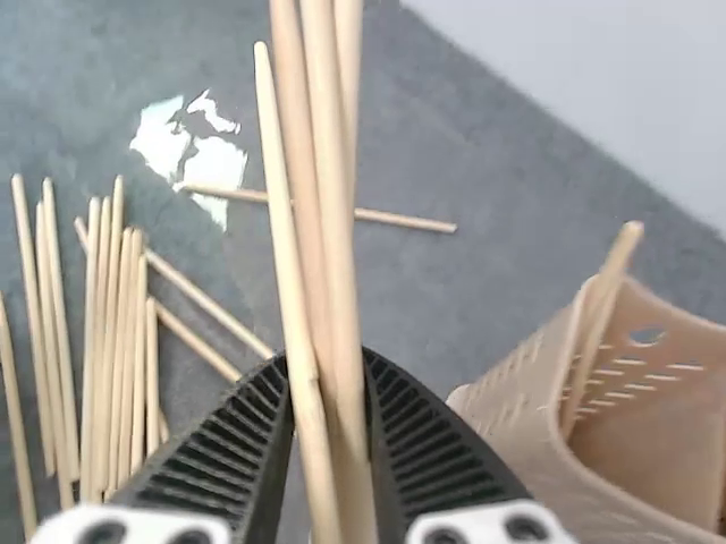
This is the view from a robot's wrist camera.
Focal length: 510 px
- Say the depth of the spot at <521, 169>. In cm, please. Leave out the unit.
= 41.0
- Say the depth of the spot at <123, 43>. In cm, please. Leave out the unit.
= 41.7
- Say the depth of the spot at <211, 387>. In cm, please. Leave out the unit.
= 30.6
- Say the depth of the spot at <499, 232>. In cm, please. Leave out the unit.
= 37.9
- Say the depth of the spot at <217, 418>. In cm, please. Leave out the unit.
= 9.8
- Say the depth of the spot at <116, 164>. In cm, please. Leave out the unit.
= 36.4
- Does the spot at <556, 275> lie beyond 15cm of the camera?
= yes
